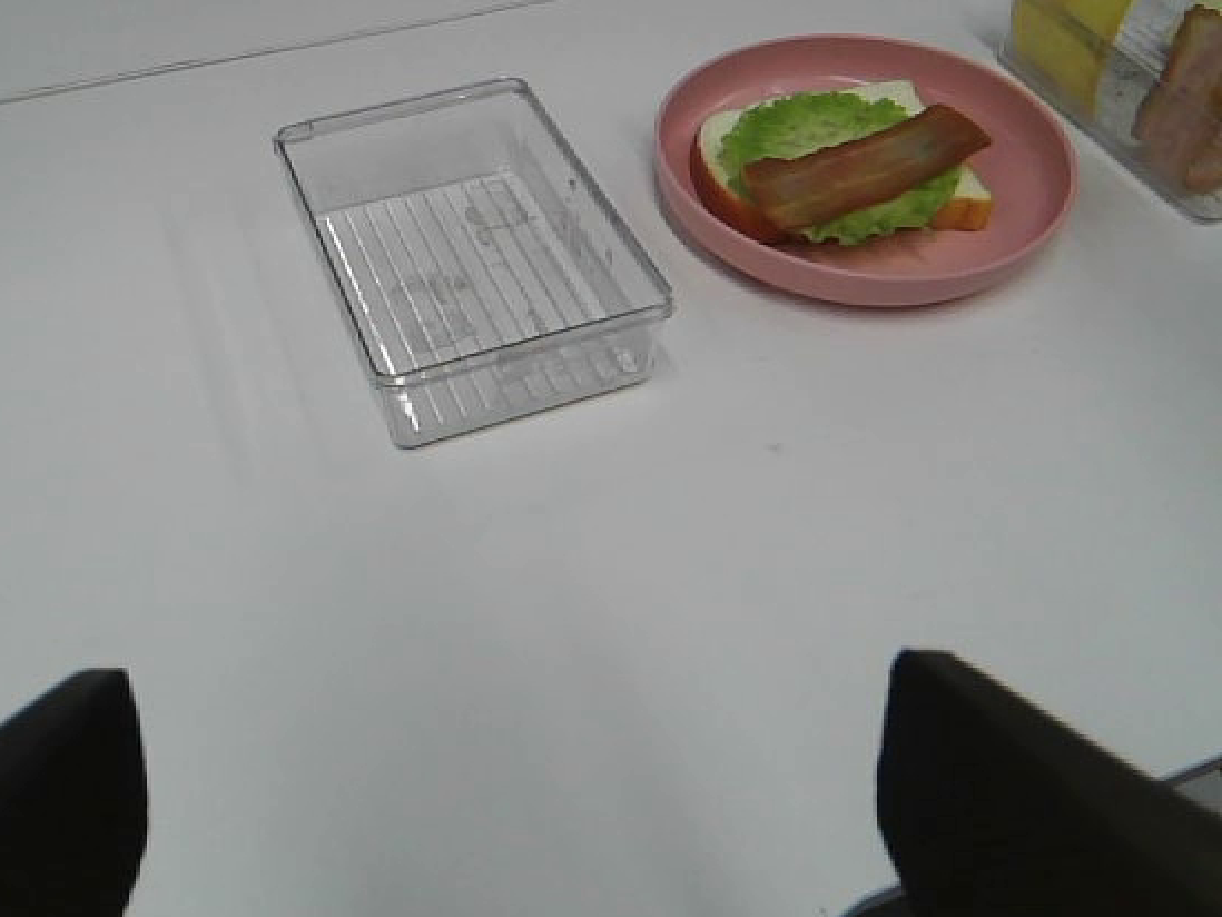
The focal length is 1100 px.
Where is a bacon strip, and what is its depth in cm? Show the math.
Pixel: (809, 190)
Opposite edges: (755, 202), (982, 131)
Size in pixels = sqrt((982 - 755)**2 + (202 - 131)**2) = 238 px
Physical size ~ 12.4 cm
Depth = focal length * physical size / size in pixels = 1100 * 12.4 / 238 = 57.3 cm
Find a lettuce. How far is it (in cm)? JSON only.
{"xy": [789, 127], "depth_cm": 57.7}
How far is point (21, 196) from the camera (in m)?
0.59
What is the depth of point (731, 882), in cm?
35.1
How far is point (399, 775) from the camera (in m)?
0.38
